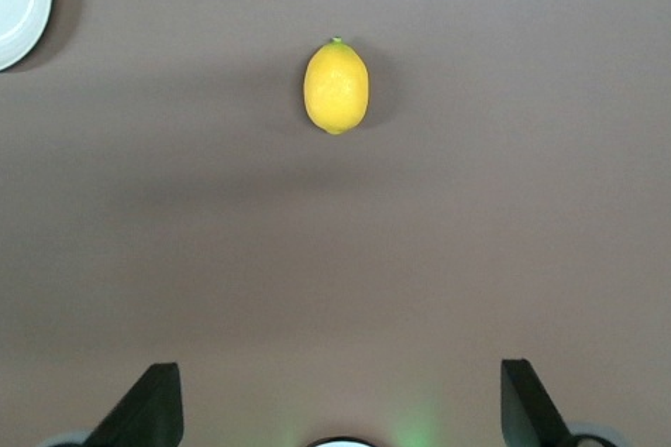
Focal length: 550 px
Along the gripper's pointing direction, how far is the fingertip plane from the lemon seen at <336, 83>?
Estimated 347 millimetres.
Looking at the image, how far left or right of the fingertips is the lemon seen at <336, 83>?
Should be 24 millimetres to the left.
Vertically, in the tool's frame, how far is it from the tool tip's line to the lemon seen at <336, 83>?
Around 99 millimetres up, I think.
